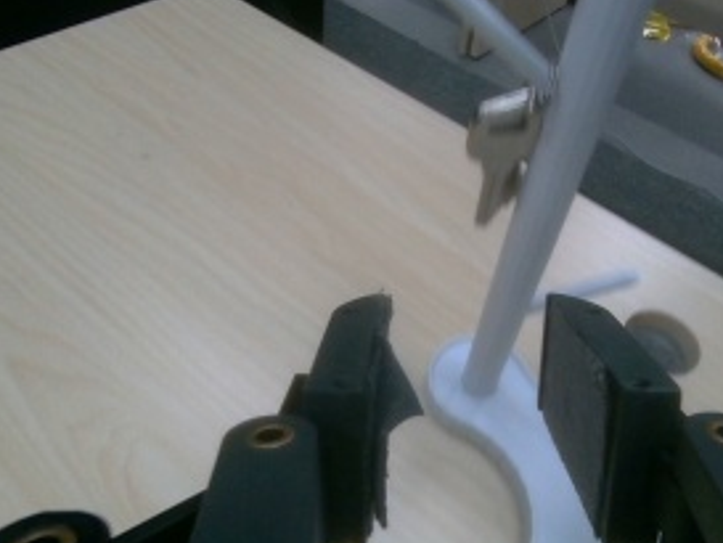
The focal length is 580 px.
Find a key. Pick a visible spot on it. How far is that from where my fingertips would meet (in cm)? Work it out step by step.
Where the fingertips would meet: at (457, 335), depth ≈ 11.2 cm
Key: at (504, 128), depth ≈ 19.1 cm
Ahead = object depth - fingertip depth = 19.1 - 11.2 = 7.9 cm
Right of the fingertips ≈ 2.2 cm
Down from the fingertips ≈ -6.4 cm
Straight-line distance = sqrt(ahead^2 + right^2 + down^2) = sqrt(7.9^2 + 2.2^2 + (-6.4)^2) = 10.4 cm
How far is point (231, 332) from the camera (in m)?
0.332
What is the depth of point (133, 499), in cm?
27.1
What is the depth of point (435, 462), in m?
0.296
